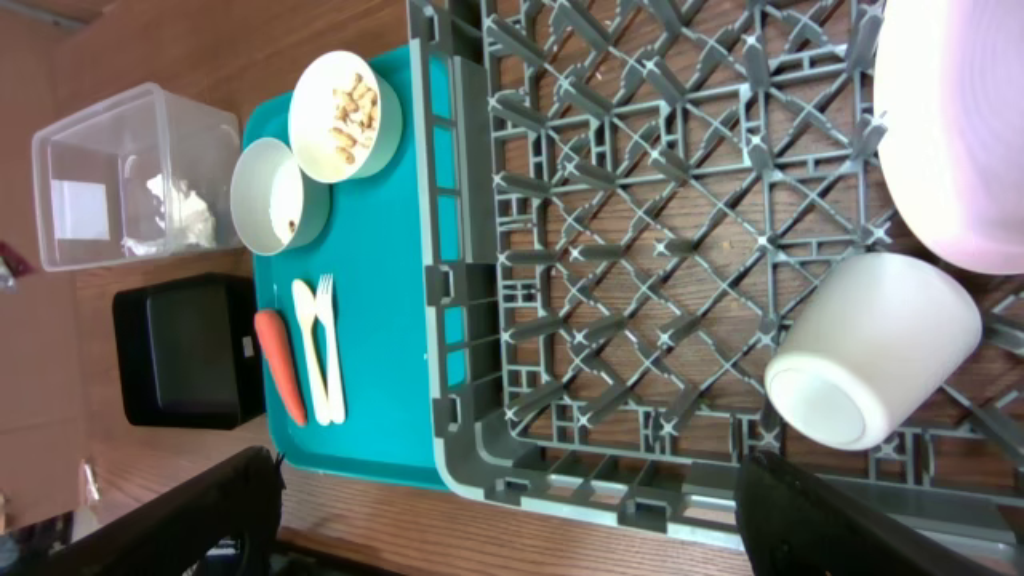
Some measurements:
the white cup at pixel [884, 335] major axis length (cm) = 10
